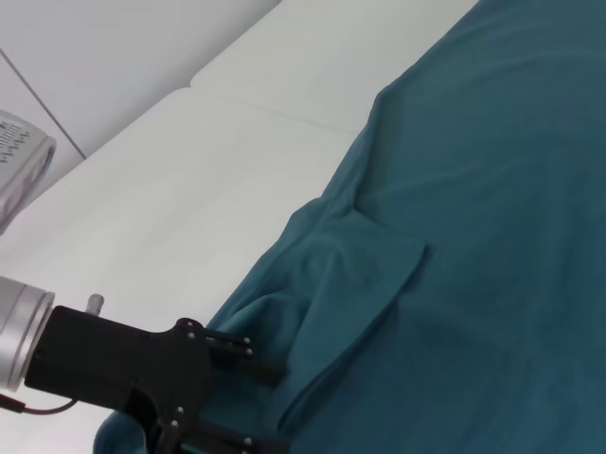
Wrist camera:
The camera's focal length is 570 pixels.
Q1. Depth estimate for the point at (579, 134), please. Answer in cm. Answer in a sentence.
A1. From the viewpoint of this photo, the point at (579, 134) is 47.3 cm away.

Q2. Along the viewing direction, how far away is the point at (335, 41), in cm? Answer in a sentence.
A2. In camera coordinates, the point at (335, 41) has a depth of 74.8 cm.

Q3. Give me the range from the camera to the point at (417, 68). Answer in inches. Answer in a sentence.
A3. From the viewpoint of this photo, the point at (417, 68) is 24.7 in away.

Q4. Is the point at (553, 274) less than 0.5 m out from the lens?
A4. Yes.

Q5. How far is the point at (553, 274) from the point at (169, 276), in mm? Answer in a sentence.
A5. The straight-line distance between the point at (553, 274) and the point at (169, 276) is 334 mm.

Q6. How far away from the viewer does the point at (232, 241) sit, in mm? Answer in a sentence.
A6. The point at (232, 241) sits 545 mm from the camera.

